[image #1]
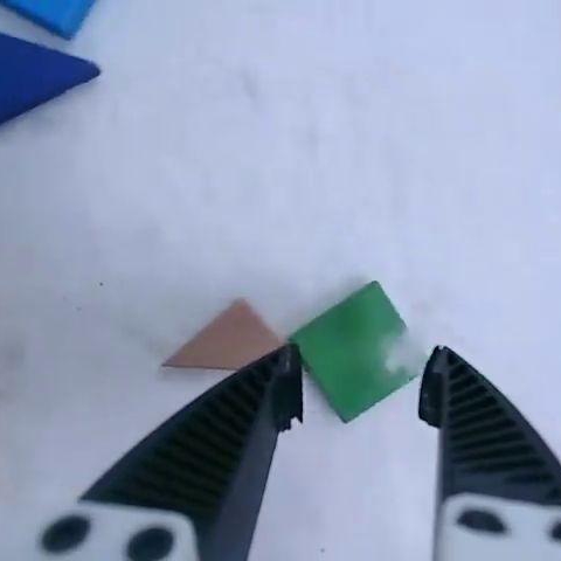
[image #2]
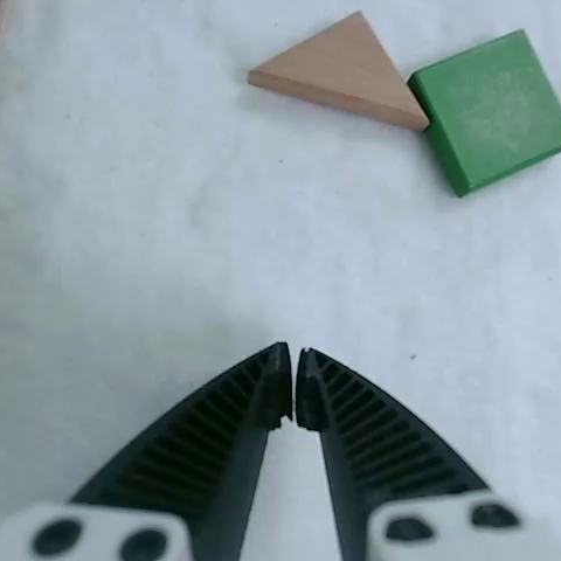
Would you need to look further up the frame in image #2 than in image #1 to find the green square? Yes
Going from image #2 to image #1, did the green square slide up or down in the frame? Down
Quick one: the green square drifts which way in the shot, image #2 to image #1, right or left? Left
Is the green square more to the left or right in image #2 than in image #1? Right
